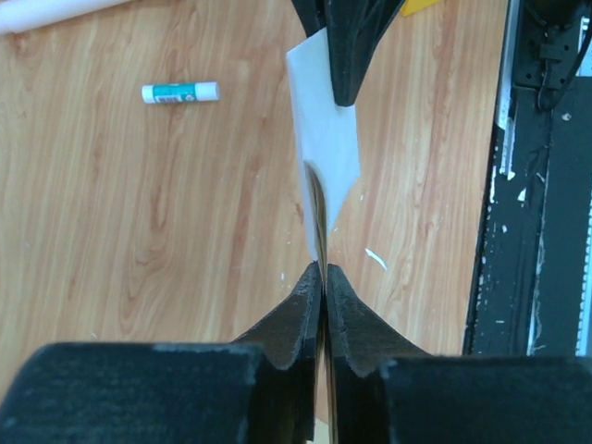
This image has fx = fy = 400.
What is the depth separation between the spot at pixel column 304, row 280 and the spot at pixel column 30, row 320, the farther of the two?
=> 0.340 m
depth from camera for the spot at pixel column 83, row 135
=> 0.473 m
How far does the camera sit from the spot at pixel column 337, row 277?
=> 0.125 m
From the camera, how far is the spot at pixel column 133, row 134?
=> 0.470 m
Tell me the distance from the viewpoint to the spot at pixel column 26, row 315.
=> 0.464 m
